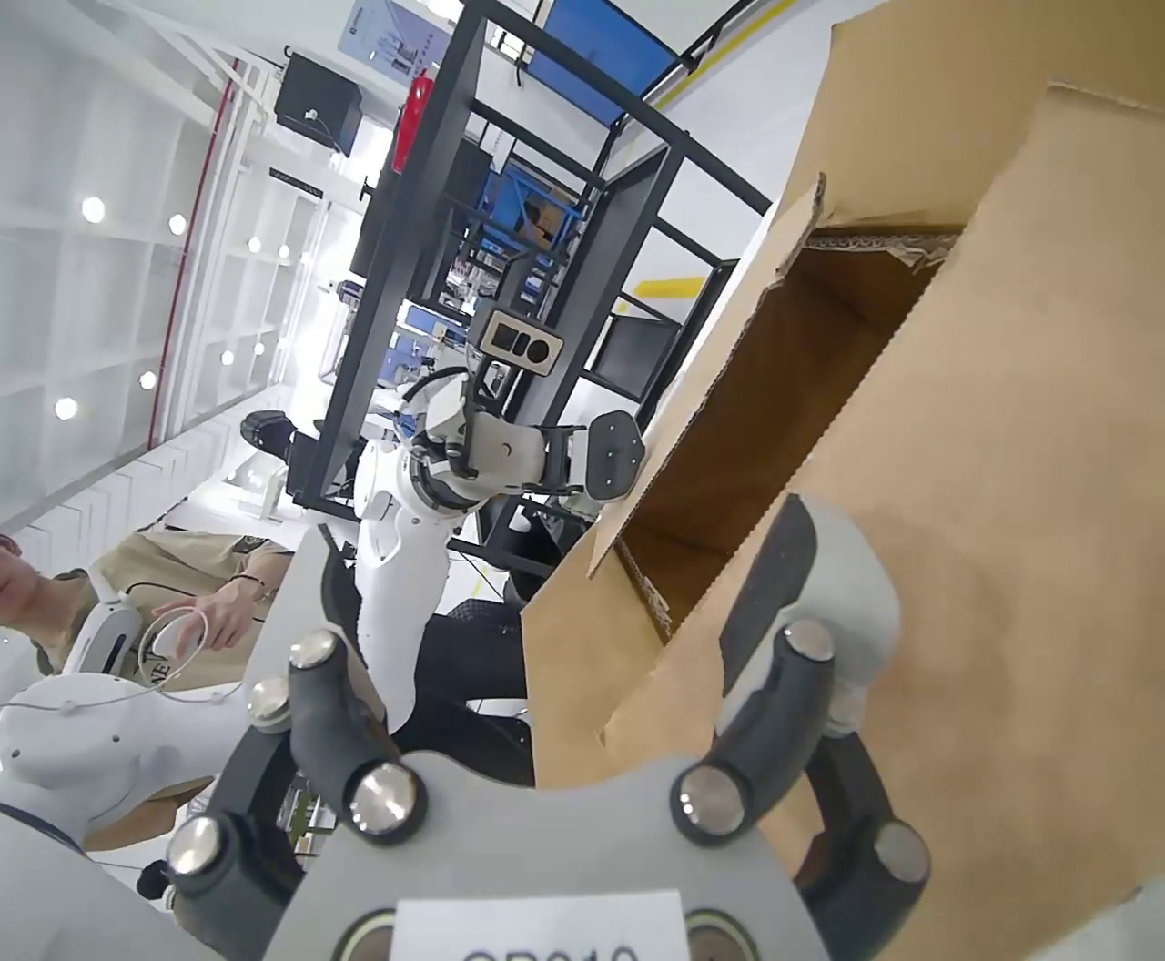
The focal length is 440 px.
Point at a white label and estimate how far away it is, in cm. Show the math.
Location: (604, 925)
Edges: (395, 925), (684, 925)
Size in the image = 684 - 395 = 289 px
Real size ≈ 3.2 cm
Depth = focal length · real size / size in the image = 440 · 3.2 / 289 = 4.9 cm
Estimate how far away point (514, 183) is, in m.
3.023
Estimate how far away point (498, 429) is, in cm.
29.5
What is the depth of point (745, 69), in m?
1.974
